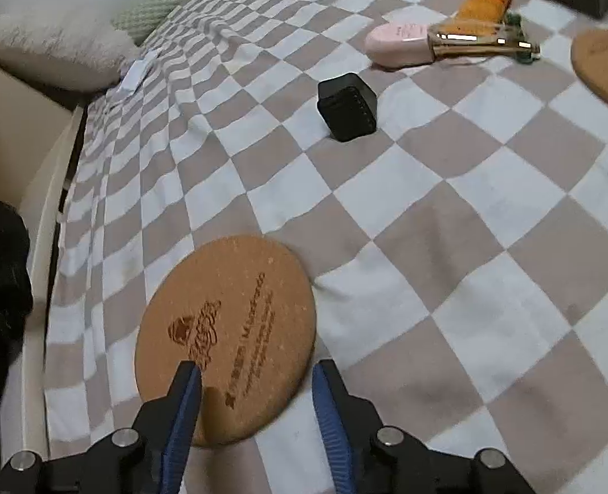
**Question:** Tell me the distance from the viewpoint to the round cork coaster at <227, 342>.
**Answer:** Around 13 cm

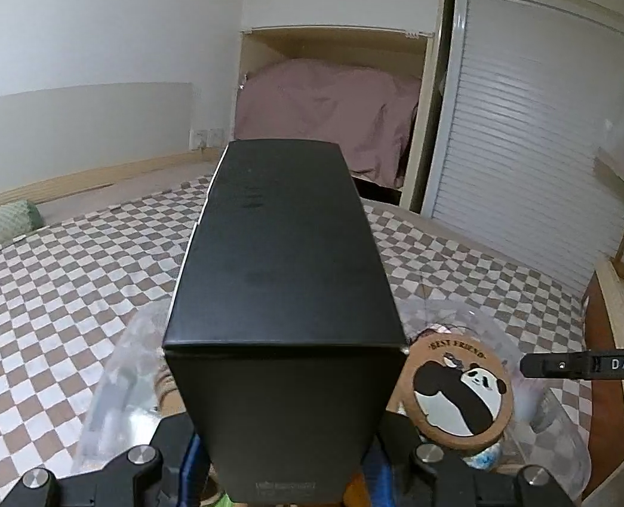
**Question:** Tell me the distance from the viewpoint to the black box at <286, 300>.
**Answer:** Around 7 cm

